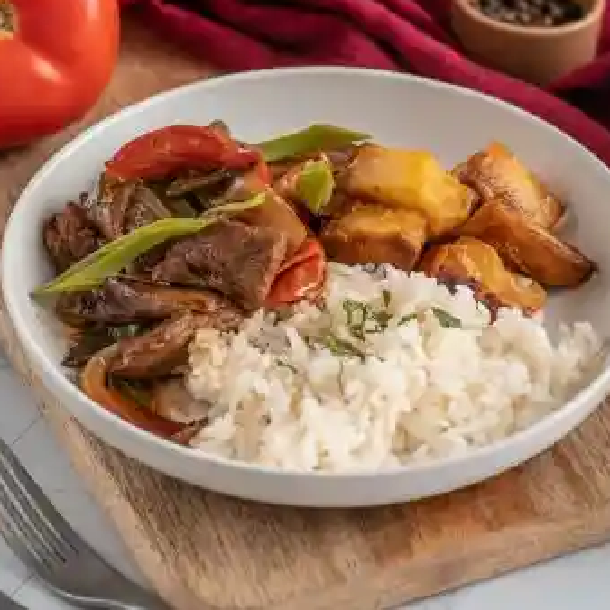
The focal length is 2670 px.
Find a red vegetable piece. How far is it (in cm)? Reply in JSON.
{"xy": [179, 154], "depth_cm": 91.0}
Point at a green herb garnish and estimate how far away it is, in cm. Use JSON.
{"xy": [138, 248], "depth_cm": 87.5}
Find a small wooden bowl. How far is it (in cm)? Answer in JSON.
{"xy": [520, 38], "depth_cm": 100.1}
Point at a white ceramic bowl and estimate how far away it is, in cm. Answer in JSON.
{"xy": [385, 123], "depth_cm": 97.9}
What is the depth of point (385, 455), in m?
0.81
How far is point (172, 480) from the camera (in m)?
0.83
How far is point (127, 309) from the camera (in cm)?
85.8
